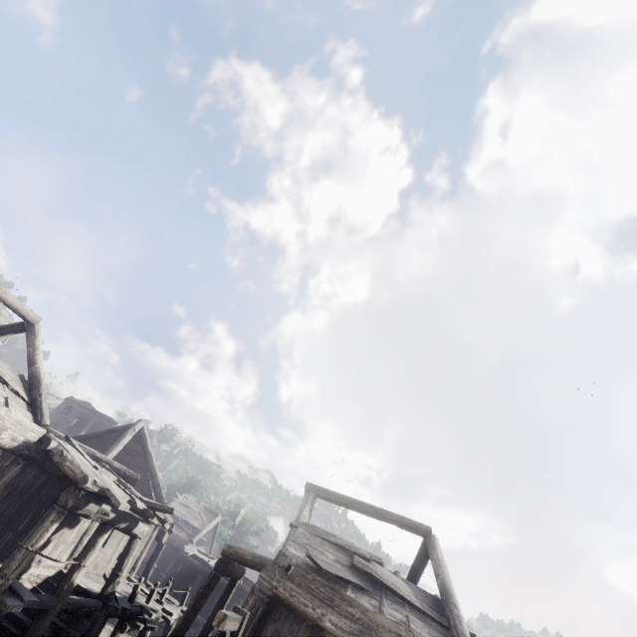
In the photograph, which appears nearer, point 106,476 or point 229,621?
point 229,621

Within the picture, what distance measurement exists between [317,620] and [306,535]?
2417 millimetres

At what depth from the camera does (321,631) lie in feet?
23.4

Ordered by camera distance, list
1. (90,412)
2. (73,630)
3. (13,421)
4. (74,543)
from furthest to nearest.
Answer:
(90,412) > (74,543) > (73,630) > (13,421)

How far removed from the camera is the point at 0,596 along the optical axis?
722cm

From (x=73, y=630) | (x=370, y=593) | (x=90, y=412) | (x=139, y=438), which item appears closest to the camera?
(x=370, y=593)

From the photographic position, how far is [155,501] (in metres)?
16.6

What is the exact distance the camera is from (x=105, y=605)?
1044 centimetres

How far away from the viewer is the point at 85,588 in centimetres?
1077

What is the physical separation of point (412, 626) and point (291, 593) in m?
2.93

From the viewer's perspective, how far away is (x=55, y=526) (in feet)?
27.0

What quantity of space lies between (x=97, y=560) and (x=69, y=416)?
25418 millimetres

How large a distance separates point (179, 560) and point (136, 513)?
17312 millimetres

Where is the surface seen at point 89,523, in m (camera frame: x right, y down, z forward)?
(-8.72, 7.77, 12.10)

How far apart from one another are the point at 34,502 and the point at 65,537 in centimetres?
245

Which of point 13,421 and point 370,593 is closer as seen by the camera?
point 370,593

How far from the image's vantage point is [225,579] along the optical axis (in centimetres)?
2467

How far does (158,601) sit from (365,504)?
411 inches

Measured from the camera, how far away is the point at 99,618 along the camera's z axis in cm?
1032

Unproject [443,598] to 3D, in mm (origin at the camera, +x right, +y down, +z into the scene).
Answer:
(3438, 7711, 8766)

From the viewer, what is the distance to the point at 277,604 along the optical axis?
7457mm

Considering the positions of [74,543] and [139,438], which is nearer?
[74,543]

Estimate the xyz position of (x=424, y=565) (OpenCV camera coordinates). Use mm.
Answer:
(4030, 9404, 12109)
